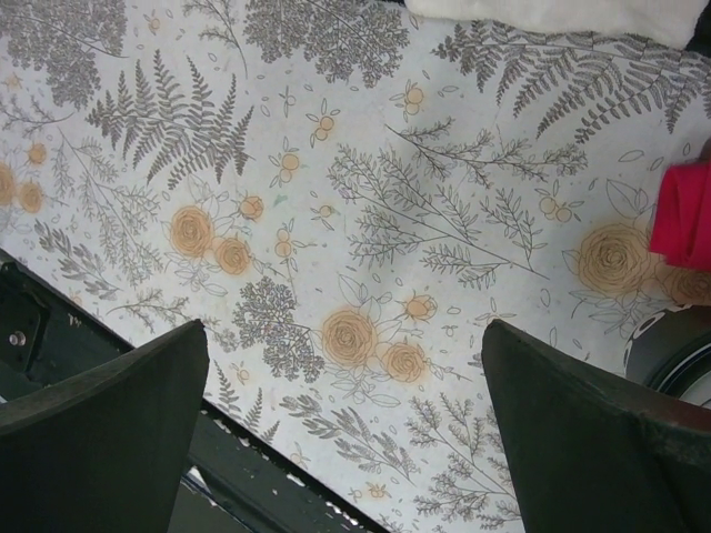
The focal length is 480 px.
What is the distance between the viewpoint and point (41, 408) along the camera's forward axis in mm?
78

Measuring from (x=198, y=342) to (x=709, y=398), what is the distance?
0.17 meters

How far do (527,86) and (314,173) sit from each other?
5.63 inches

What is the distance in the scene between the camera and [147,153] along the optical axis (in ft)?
1.23

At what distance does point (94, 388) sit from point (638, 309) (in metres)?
0.28

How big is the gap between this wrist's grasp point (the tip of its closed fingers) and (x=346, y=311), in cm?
18.3

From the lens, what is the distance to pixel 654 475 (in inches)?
2.61

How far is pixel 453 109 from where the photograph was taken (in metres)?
0.30

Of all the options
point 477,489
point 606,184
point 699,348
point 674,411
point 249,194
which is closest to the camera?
point 674,411

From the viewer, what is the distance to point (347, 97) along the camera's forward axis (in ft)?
1.04

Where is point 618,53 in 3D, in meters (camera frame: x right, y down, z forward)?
(0.144, -0.117, 0.265)

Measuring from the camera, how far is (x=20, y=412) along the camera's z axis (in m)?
0.08

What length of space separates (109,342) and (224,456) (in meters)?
0.14

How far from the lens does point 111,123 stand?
384 millimetres

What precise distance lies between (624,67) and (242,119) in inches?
9.53

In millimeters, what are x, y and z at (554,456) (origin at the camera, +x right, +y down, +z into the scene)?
(41, 39, 98)

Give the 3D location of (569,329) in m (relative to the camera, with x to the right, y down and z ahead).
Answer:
(0.127, 0.037, 0.286)

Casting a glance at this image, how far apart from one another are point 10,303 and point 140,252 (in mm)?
155

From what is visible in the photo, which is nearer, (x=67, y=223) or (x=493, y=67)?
(x=493, y=67)

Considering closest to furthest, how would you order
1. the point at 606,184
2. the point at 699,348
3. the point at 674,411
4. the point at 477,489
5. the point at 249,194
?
the point at 674,411
the point at 699,348
the point at 606,184
the point at 477,489
the point at 249,194

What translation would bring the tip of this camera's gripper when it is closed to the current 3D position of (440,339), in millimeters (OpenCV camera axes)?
(58, 27, 163)

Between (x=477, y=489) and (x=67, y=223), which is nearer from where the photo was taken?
(x=477, y=489)

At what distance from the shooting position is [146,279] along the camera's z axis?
1.267ft

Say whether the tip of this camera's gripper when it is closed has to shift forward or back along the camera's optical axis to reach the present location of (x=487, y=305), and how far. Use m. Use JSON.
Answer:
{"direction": "forward", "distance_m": 0.151}

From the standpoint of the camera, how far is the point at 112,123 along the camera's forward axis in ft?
1.26

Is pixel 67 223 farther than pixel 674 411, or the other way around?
pixel 67 223

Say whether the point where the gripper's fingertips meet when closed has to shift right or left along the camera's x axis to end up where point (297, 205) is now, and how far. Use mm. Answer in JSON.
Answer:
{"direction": "left", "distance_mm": 37}
